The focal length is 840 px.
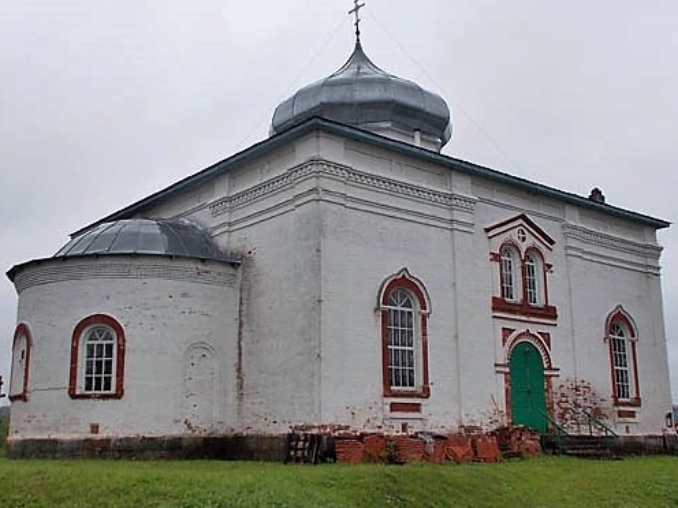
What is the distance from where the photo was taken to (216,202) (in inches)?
778

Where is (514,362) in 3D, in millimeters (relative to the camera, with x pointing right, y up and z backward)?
(4215, -2608, -20298)

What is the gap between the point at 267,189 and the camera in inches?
720

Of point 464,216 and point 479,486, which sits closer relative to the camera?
point 479,486

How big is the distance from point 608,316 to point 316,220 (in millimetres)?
10509

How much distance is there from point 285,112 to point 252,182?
5389 millimetres

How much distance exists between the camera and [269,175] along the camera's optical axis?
724 inches

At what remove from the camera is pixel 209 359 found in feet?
59.0

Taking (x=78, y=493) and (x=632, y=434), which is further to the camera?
(x=632, y=434)

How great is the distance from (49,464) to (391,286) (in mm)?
7738

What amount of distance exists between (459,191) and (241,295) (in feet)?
18.8

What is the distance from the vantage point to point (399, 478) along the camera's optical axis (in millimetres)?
12569

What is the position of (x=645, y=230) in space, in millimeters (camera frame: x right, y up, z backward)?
(9258, 727, -25541)

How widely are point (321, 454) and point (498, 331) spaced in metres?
6.15

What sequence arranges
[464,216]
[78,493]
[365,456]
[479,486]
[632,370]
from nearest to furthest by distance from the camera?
[78,493]
[479,486]
[365,456]
[464,216]
[632,370]

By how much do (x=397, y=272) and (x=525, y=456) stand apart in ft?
16.1

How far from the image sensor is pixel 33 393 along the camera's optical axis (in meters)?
17.5

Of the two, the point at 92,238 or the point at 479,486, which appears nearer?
the point at 479,486

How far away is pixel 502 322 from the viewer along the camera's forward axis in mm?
20202

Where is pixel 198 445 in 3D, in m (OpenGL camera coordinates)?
(-2.90, -3.97, -17.36)

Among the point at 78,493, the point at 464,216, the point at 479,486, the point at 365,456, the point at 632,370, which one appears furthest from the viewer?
the point at 632,370

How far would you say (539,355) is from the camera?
2095 centimetres

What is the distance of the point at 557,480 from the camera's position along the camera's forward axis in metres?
15.2
